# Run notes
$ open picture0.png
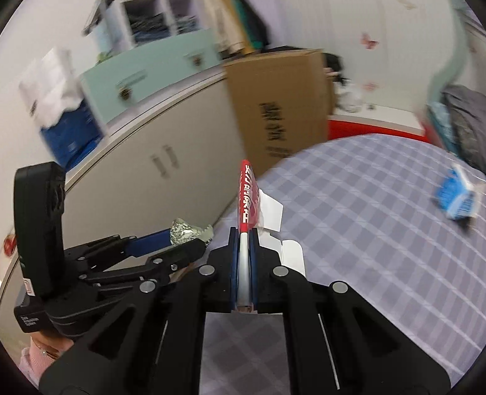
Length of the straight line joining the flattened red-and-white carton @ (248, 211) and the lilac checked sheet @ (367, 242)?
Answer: 6.1 inches
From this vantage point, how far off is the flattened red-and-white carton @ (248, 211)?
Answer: 5.0 inches
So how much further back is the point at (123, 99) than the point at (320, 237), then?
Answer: 14.4 inches
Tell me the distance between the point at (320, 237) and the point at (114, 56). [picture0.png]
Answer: 36.3 inches
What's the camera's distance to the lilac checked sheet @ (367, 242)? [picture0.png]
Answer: 7.2 inches
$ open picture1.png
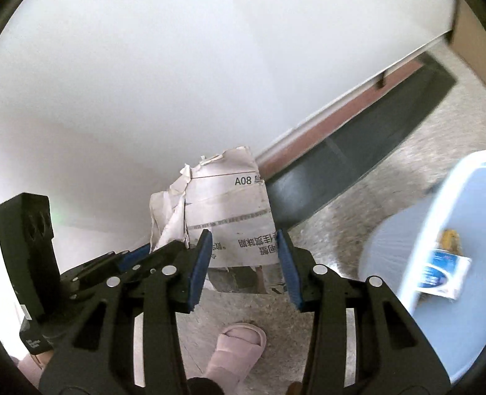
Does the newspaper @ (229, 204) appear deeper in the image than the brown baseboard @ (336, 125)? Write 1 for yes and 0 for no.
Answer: 0
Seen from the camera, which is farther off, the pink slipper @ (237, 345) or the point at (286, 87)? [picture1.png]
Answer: the pink slipper @ (237, 345)
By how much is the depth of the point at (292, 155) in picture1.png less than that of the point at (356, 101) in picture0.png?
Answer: 23.2 inches
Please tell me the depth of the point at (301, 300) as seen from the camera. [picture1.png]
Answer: 2.5 inches
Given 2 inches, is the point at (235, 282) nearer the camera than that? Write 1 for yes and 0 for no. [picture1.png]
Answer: 0
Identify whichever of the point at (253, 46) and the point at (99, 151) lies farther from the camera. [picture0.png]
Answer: the point at (253, 46)
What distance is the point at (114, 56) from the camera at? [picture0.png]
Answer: 19.2 inches
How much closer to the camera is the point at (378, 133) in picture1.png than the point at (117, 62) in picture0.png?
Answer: 5.8 inches
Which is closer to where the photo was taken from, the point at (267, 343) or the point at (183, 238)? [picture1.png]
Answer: the point at (183, 238)
